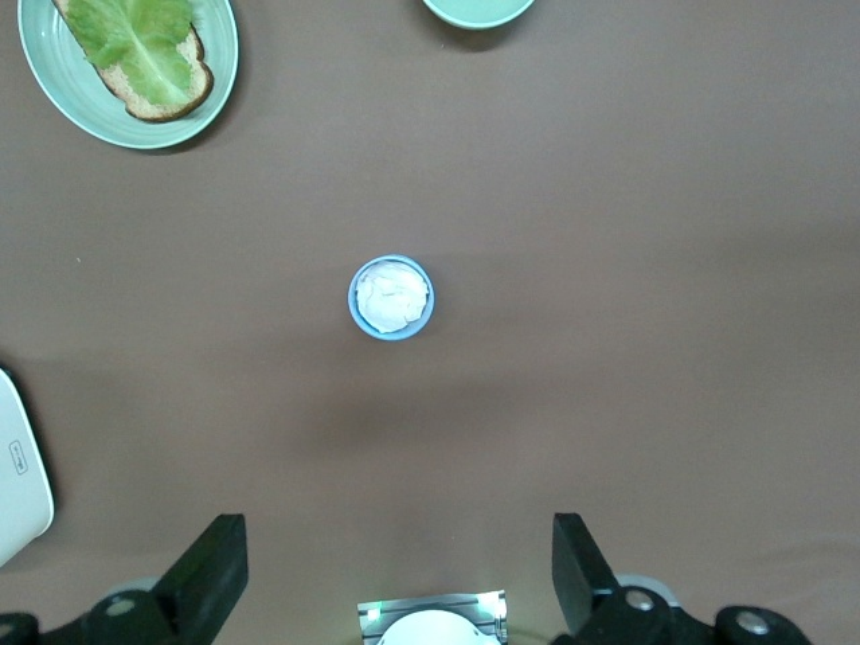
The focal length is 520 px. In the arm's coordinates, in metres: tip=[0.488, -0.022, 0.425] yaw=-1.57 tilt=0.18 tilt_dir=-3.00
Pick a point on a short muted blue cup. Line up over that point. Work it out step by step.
Short muted blue cup: pixel (417, 325)
Spot straight below the gripper: (413, 295)
Gap right in the picture ≈ 0.003 m
Gap up in the picture ≈ -0.029 m
Picture right, in the arm's axes = (cos(yaw), sin(yaw)) = (cos(-1.57), sin(-1.57)) = (0.001, -1.000)
Picture up, in the arm's axes = (-sin(yaw), cos(yaw)) = (1.000, 0.001)
Move = gap right × picture right + gap up × picture up = 0.003 × (0.001, -1.000) + (-0.029) × (1.000, 0.001) = (-0.029, -0.003) m
Goal = tip + move = (0.488, -0.022) + (-0.029, -0.003) = (0.459, -0.025) m
Length of the move = √((-0.029)² + (-0.003)²) = 0.029 m
Lined up before moving (within 0.02 m)? 0.029 ≥ 0.02, so no
